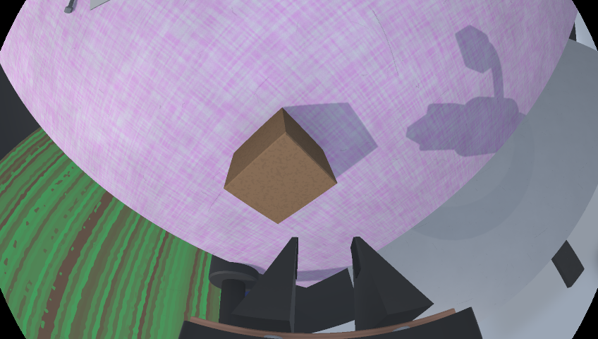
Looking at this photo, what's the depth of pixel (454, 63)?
Roughly 14.4 centimeters.
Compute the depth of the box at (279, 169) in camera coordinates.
Roughly 13.2 centimeters.
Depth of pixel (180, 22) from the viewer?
Roughly 10.6 centimeters.
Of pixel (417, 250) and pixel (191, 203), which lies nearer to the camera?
Pixel (191, 203).
